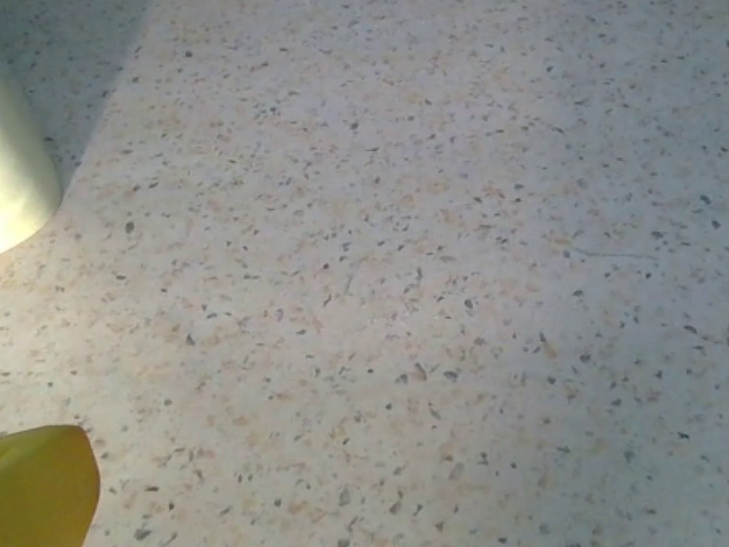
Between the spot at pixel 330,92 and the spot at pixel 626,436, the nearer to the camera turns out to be the spot at pixel 626,436.
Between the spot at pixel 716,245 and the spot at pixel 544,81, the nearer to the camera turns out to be the spot at pixel 716,245.
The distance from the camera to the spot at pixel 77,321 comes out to 21.7 cm.
